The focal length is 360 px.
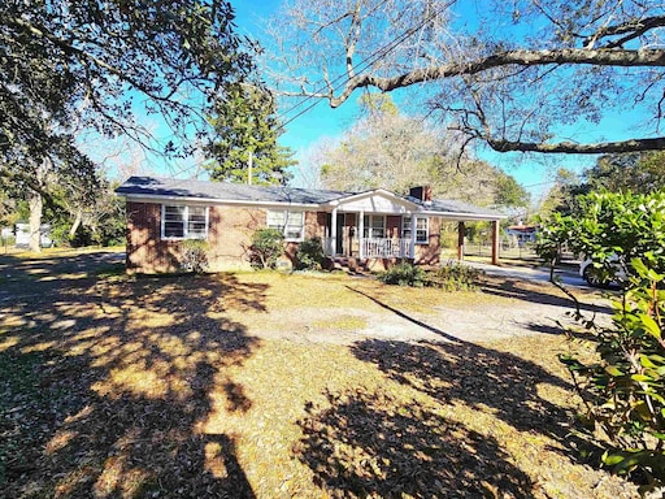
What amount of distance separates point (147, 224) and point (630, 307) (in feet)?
48.5

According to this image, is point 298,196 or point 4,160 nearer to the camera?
point 4,160

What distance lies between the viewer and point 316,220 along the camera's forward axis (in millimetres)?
17058

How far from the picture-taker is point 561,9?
19.2 ft

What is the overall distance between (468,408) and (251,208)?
43.3 ft

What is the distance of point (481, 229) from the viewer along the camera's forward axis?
3853 cm

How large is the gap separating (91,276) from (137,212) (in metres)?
2.72

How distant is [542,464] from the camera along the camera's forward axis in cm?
317

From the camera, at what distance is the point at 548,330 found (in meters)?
7.47

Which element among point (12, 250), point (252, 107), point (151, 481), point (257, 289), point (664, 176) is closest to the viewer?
point (151, 481)

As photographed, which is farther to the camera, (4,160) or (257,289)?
(257,289)

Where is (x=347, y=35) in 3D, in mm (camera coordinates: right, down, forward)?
(283, -4085, 6756)

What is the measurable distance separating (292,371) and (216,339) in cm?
186

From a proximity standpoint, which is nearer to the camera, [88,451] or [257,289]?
[88,451]

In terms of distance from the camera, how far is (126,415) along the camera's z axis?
12.5 feet

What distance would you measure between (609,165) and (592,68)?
2479 centimetres

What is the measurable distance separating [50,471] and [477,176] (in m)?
33.7

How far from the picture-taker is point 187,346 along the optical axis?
581cm

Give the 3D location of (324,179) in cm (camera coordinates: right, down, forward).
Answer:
(-81, -666, 3428)

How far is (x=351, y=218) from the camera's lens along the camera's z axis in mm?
18557

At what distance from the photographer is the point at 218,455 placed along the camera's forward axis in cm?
323

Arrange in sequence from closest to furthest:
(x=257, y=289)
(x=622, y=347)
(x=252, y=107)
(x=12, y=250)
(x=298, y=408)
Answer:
(x=622, y=347), (x=298, y=408), (x=252, y=107), (x=257, y=289), (x=12, y=250)

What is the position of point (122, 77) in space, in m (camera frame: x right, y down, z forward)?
(-2.76, -2.27, 4.68)
